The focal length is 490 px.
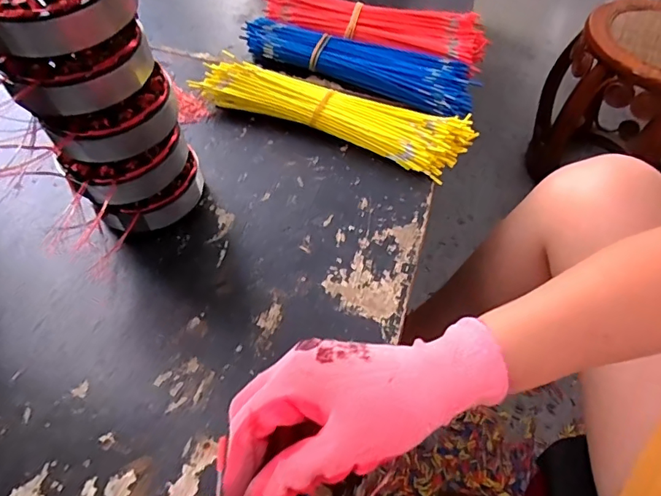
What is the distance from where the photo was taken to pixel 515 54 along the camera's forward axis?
1.459 m

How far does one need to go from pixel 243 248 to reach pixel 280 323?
77 mm

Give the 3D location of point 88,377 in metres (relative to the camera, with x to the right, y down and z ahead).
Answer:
(-0.162, 0.087, 0.346)

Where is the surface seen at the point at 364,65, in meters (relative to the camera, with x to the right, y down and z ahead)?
(0.036, -0.190, 0.502)

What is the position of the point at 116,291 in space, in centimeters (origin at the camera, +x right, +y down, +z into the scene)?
(-16.0, 3.2, 38.3)

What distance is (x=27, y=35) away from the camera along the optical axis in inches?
10.78

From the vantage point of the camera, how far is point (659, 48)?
34.43 inches

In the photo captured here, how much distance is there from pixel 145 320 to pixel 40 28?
0.198 m

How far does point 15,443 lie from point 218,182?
0.236 m

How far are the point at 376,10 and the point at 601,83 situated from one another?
58.3 cm

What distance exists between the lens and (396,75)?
0.498 metres

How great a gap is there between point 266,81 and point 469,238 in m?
0.752

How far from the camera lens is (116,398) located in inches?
13.25

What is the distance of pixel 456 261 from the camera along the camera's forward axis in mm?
1058

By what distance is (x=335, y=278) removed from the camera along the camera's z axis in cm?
38.5

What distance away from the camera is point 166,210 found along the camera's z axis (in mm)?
398

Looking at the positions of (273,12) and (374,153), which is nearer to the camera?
(374,153)

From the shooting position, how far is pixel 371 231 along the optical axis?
1.347 feet

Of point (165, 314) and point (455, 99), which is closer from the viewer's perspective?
point (165, 314)

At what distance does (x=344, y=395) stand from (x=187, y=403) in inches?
5.28

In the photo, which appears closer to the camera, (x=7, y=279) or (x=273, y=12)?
(x=7, y=279)

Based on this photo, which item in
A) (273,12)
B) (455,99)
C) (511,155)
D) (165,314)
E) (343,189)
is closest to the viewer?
(165,314)

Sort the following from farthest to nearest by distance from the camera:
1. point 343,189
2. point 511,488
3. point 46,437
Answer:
1. point 511,488
2. point 343,189
3. point 46,437
